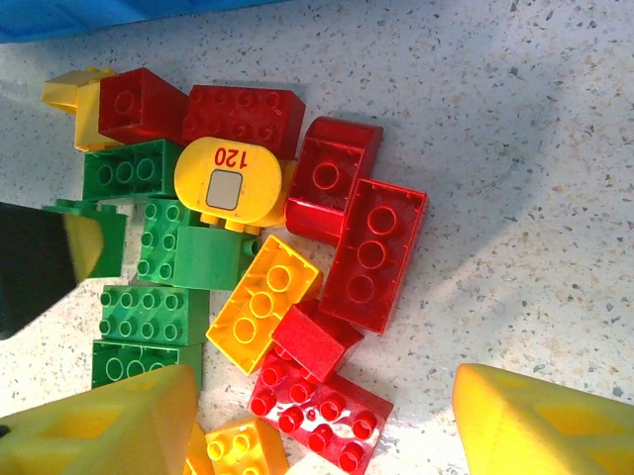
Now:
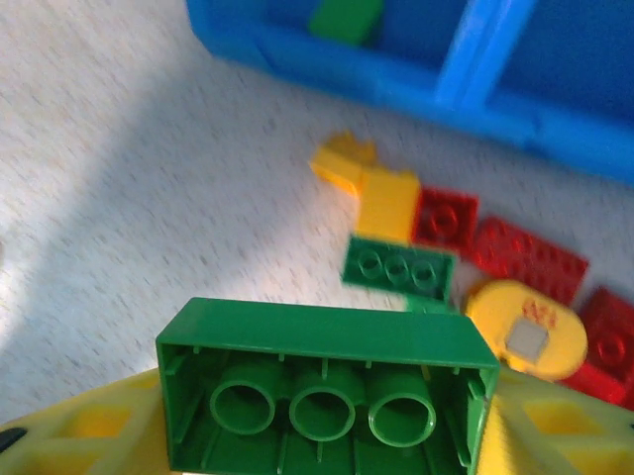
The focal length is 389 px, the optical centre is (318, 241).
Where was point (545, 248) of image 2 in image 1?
[246, 95]
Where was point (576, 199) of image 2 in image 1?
[293, 44]
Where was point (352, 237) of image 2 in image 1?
[86, 156]
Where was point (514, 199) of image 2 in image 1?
[238, 69]
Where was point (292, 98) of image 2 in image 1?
[60, 61]
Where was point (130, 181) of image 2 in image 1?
out of view
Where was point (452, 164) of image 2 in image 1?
[181, 61]
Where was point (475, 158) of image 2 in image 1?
[199, 47]
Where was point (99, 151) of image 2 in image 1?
out of view
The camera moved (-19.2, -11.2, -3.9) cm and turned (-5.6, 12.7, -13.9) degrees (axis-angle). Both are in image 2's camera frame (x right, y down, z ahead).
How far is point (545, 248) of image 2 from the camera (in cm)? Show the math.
Same point in image 1: (246, 95)
Lens distortion: small
With the camera's turn undone = (246, 95) rotated by (5.6, -12.7, 13.9) degrees = (194, 14)
Parallax in x = 194 - 545 = -351 px
Pixels from centre = 194 - 318 = -124 px
Depth = (focal length * move right - pixels from centre * move ahead) / parallax = (389 * (-19.2) - (-124) * (-3.9)) / (-351) = (-7468.8 - 483.6) / (-351) = -7952.4 / (-351) = 22.7 cm
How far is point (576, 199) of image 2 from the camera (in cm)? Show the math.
Same point in image 1: (293, 44)
Lens distortion: small
With the camera's turn undone = (293, 44) rotated by (5.6, -12.7, 13.9) degrees = (259, -23)
Parallax in x = 259 - 576 = -317 px
Pixels from centre = 259 - 318 = -59 px
Depth = (focal length * move right - pixels from centre * move ahead) / parallax = (389 * (-19.2) - (-59) * (-3.9)) / (-317) = (-7468.8 - 230.1) / (-317) = -7698.9 / (-317) = 24.3 cm
